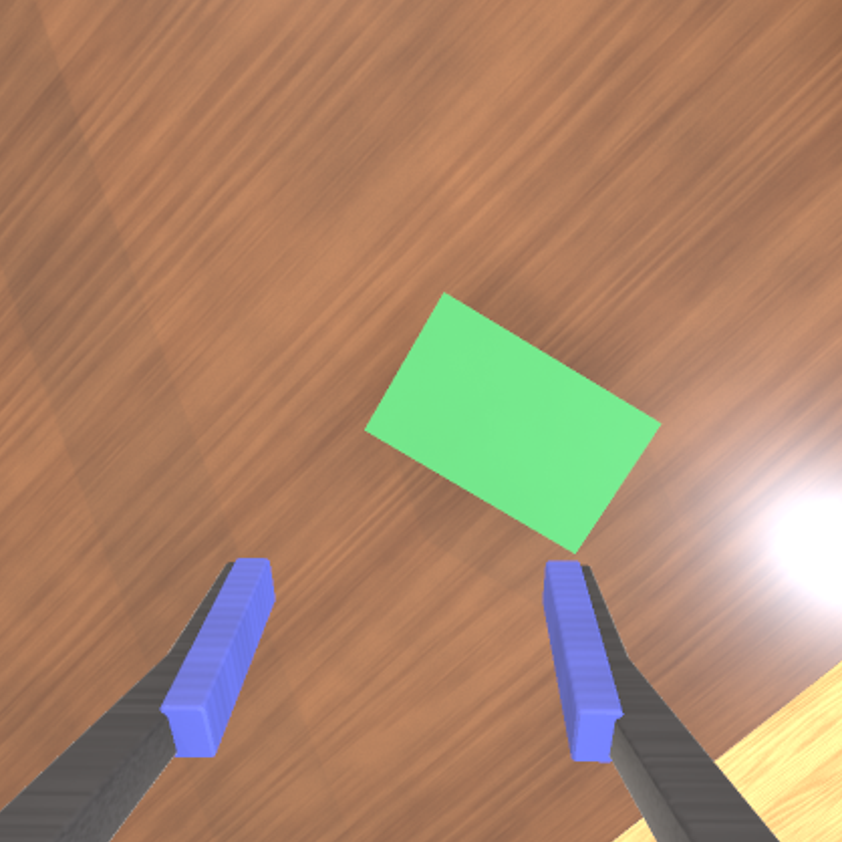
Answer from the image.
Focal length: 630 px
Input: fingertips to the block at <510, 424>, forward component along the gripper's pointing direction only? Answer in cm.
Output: around 9.2 centimetres
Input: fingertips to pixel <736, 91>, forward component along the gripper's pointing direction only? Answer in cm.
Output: around 16.3 centimetres
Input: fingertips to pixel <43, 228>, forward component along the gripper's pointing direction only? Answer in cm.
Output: around 15.6 centimetres
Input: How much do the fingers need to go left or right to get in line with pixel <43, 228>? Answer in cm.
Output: 15.9 centimetres left
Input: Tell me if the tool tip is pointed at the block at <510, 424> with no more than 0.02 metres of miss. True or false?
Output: false
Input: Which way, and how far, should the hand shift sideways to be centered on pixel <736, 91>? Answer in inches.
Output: 4.6 inches right
